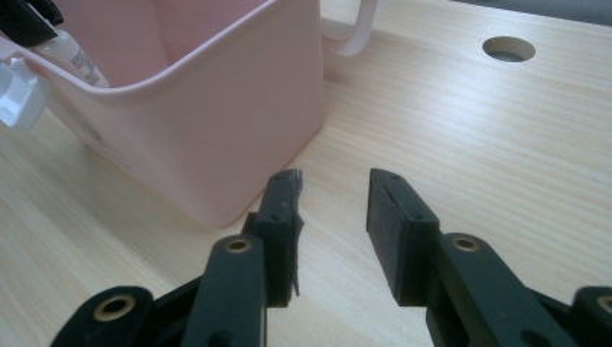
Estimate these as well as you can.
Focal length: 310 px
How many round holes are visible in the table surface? One hole
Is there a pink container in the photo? Yes, a pink container is in the photo.
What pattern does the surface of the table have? A light wood grain
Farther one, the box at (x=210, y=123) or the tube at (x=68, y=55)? tube
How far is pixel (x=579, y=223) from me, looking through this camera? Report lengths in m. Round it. 0.21
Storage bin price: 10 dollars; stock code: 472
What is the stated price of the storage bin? The stated price of the storage bin is 10 dollars.
